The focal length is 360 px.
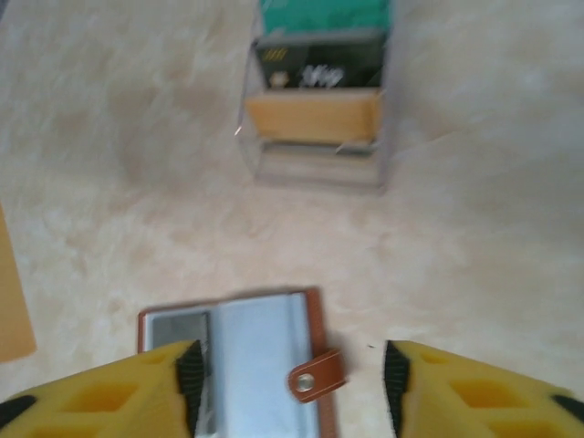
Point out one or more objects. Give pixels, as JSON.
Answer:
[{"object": "clear box", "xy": [319, 155]}]

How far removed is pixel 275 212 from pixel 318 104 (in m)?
0.09

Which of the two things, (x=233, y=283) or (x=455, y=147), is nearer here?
(x=455, y=147)

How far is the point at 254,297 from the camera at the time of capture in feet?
0.90

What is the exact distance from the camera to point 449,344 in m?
0.22

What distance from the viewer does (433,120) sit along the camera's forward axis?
10.21 inches

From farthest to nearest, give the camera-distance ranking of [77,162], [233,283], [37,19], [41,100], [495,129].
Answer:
[37,19] > [41,100] > [77,162] > [233,283] > [495,129]

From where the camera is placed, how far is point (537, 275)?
0.21 meters

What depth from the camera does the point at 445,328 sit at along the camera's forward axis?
0.23 metres

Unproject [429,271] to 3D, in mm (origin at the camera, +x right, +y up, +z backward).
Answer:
(91, -32, -237)

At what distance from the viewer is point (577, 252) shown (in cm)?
21.1

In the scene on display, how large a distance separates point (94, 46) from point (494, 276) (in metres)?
0.48

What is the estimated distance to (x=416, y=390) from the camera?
74 mm

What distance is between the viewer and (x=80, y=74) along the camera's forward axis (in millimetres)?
416

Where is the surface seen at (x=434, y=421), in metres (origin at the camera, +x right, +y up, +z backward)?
(0.026, -0.037, -0.066)

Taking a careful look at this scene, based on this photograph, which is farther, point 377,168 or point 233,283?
point 233,283

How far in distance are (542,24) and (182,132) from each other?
0.30m

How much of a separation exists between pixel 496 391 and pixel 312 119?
20.0 centimetres
